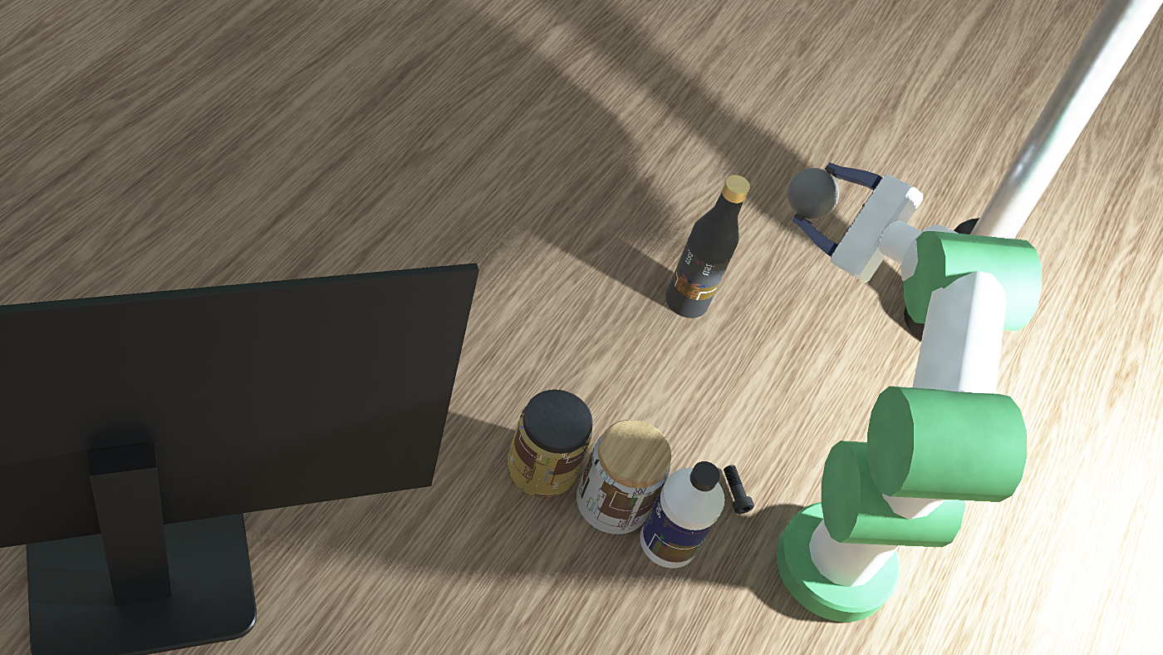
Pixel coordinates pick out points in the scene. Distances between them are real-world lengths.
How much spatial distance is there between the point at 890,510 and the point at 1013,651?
1.052ft

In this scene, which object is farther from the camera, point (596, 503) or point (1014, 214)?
point (1014, 214)

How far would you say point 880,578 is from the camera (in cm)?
149.8

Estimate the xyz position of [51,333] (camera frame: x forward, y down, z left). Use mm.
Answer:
(987, 5, 404)

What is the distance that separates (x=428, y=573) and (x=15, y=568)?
0.426 meters

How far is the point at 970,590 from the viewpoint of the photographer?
61.23 inches

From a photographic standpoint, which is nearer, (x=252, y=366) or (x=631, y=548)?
(x=252, y=366)

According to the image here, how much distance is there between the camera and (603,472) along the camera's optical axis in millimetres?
1425

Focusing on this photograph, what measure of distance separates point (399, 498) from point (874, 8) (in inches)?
49.18

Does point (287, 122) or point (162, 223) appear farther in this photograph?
point (287, 122)

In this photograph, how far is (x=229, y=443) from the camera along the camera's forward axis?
1181mm

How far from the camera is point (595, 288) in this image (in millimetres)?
1714

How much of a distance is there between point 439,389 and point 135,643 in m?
0.426

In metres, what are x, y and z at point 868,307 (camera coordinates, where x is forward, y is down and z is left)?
(1.793, -0.028, -0.397)

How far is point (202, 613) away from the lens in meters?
1.340

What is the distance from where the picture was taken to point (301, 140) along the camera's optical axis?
1763 millimetres

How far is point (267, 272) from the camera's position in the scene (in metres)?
1.623
